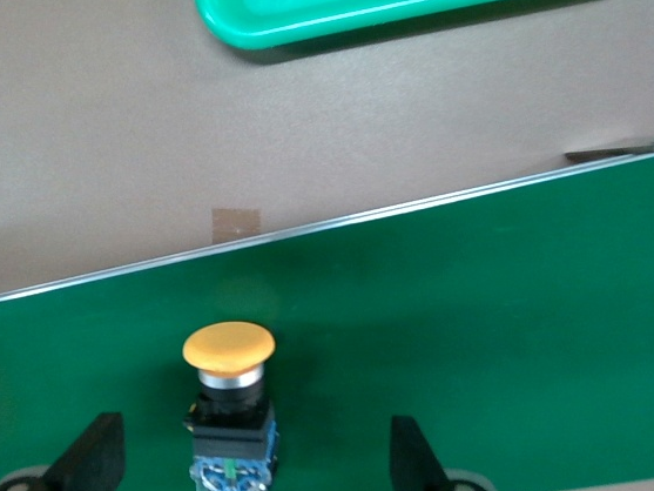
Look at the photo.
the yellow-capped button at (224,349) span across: 1.5 inches.
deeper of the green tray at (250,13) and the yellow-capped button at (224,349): The green tray.
